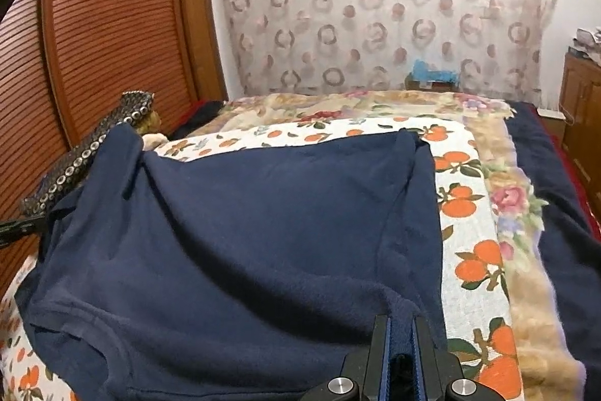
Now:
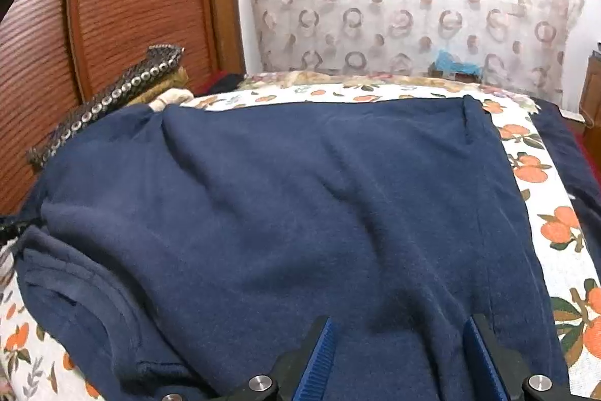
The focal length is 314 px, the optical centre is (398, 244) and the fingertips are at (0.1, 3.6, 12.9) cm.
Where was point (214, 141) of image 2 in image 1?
[184, 189]
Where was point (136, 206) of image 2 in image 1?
[123, 256]
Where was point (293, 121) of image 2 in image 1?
[247, 168]
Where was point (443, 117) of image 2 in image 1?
[377, 155]
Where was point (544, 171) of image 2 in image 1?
[473, 203]
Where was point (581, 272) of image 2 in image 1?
[489, 312]
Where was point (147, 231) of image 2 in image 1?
[134, 278]
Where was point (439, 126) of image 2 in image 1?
[370, 166]
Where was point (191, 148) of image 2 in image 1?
[165, 196]
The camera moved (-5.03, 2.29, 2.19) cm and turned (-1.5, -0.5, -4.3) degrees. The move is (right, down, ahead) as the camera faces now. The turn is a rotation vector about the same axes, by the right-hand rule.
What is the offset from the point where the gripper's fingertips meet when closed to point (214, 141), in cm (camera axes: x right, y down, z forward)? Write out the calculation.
Same point in image 1: (184, 189)
Lens distortion: too large to triangulate
Estimated depth ≈ 23.0 cm
Right of the camera ≈ -16.1 cm
Down from the camera ≈ -9.0 cm
From the fingertips = (right, down, depth) - fingertips = (-16.1, -9.0, 23.0) - (0.1, 3.6, 12.9) = (-16.2, -12.6, 10.1) cm
Between the fingers? no
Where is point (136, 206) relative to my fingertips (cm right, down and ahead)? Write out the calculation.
Same point in image 1: (123, 256)
Lens distortion: too large to triangulate
Estimated depth ≈ 17.2 cm
Right of the camera ≈ -19.6 cm
Down from the camera ≈ -2.9 cm
From the fingertips = (right, down, depth) - fingertips = (-19.6, -2.9, 17.2) - (0.1, 3.6, 12.9) = (-19.7, -6.5, 4.3) cm
Between the fingers? no
